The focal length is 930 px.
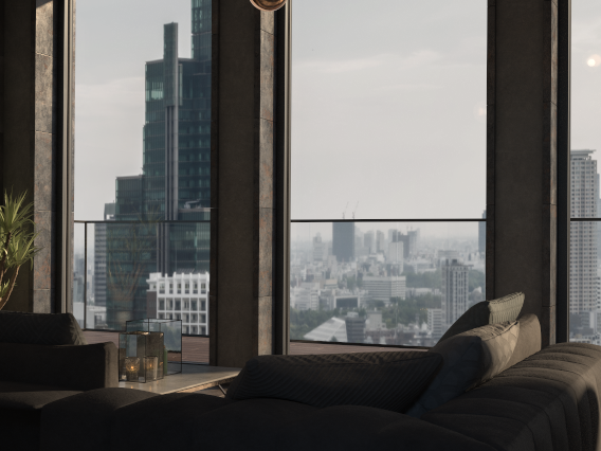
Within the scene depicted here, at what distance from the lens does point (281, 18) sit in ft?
21.4

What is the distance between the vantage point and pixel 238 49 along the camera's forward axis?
252 inches

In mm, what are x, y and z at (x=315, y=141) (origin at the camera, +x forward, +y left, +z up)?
(6438, -105, 578)

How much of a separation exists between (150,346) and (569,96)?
3.06 meters

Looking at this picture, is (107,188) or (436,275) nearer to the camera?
(436,275)

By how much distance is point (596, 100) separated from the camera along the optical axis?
5.68 meters

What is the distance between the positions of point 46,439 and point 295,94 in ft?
15.1

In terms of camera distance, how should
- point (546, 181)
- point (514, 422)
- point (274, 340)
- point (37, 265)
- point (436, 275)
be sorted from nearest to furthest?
1. point (514, 422)
2. point (546, 181)
3. point (436, 275)
4. point (274, 340)
5. point (37, 265)

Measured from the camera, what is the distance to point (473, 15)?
600 centimetres

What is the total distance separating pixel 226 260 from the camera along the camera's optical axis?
21.0ft

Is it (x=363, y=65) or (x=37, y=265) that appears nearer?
(x=363, y=65)

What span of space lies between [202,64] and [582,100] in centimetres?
270

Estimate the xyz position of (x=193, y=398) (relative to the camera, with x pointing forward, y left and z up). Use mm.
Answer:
(2150, 248, -400)

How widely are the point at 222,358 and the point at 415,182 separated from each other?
5.82 ft

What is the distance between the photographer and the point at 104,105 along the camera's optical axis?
23.6 ft

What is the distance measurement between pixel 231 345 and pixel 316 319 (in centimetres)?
61

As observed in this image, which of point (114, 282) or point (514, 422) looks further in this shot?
point (114, 282)

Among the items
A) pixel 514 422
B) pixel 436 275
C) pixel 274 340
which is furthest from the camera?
pixel 274 340

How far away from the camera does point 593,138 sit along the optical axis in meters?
5.68

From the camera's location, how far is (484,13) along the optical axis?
19.6ft

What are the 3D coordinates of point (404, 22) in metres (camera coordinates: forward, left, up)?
(6.19, -0.69, 1.34)

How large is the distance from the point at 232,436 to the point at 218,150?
180 inches

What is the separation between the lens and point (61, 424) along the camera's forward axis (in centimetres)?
216
